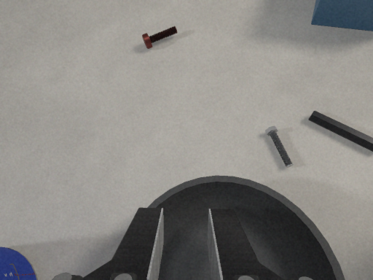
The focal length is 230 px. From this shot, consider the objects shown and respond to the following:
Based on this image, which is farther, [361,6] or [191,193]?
[361,6]

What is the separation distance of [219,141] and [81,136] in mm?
93

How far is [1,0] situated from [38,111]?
189 millimetres

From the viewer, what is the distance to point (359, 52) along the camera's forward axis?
0.514 feet

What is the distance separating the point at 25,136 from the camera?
0.161 meters

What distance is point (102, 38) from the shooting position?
0.201 meters

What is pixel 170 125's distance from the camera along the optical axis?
14.9 centimetres

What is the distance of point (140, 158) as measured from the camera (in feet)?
0.461

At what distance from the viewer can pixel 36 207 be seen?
134 millimetres

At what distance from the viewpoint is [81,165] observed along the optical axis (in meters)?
0.144

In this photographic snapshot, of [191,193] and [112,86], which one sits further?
[112,86]

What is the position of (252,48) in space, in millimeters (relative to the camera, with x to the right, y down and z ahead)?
(50, -69, 171)

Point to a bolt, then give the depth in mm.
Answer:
(279,145), 127 mm

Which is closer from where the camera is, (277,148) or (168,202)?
(168,202)

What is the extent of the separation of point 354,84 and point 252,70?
64 millimetres

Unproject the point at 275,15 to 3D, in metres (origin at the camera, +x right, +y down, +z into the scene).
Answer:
(0.073, -0.101, 0.185)

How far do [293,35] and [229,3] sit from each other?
0.218ft

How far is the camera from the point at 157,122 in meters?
0.152
